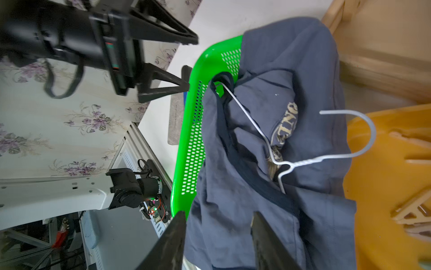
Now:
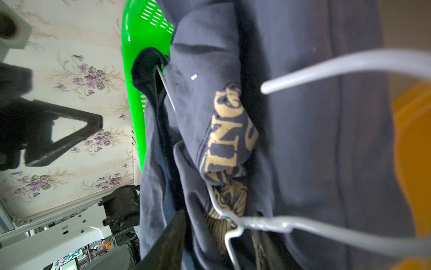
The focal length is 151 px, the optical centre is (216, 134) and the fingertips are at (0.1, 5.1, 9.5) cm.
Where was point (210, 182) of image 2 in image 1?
[273, 142]
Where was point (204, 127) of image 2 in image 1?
[280, 114]
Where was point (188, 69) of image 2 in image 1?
[270, 91]
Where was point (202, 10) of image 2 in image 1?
[281, 71]
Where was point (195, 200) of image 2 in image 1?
[263, 150]
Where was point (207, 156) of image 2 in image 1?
[279, 126]
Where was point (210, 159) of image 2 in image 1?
[281, 128]
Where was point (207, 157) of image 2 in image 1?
[279, 127]
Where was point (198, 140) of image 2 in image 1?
[274, 119]
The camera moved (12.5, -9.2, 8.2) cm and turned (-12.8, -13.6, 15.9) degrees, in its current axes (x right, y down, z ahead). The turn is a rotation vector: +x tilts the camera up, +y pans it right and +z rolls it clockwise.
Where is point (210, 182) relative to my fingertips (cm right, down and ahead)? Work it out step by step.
In image 1: (273, 142)
Lens distortion: small
Corrected for the turn = (273, 142) rotated by (12.8, 13.6, -15.9) degrees = (316, 83)
Parallax in x = 316 - 210 = 106 px
Pixels from centre = 316 - 216 = 100 px
Depth = (focal length * move right - pixels from centre * move ahead) / parallax = (151 * 12.5 - 100 * 8.2) / 106 = (1887.5 - 820) / 106 = 1067.5 / 106 = 10.1 cm
Right of the camera ≈ -0.4 cm
Down from the camera ≈ 3.0 cm
From the fingertips = (right, down, depth) - fingertips = (-0.4, 3.0, 10.1) - (0.1, 5.1, 9.5) = (-0.5, -2.1, 0.6) cm
Between the fingers? maybe
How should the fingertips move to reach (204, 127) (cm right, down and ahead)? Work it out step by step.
In image 1: (280, 114)
Lens distortion: small
Corrected for the turn = (280, 114) rotated by (12.8, 13.6, -15.9) degrees = (319, 46)
Parallax in x = 319 - 204 = 115 px
Pixels from centre = 319 - 216 = 103 px
Depth = (focal length * move right - pixels from centre * move ahead) / parallax = (151 * 12.5 - 103 * 8.2) / 115 = (1887.5 - 844.6) / 115 = 1042.9 / 115 = 9.1 cm
Right of the camera = (x - centre x) * depth / focal length = (204 - 216) * 9.1 / 151 = -0.7 cm
Down from the camera = (y - centre y) * depth / focal length = (127 - 134) * 9.1 / 151 = -0.4 cm
From the fingertips = (right, down, depth) - fingertips = (-0.7, -0.4, 9.1) - (0.1, 5.1, 9.5) = (-0.8, -5.5, -0.4) cm
Between the fingers? no
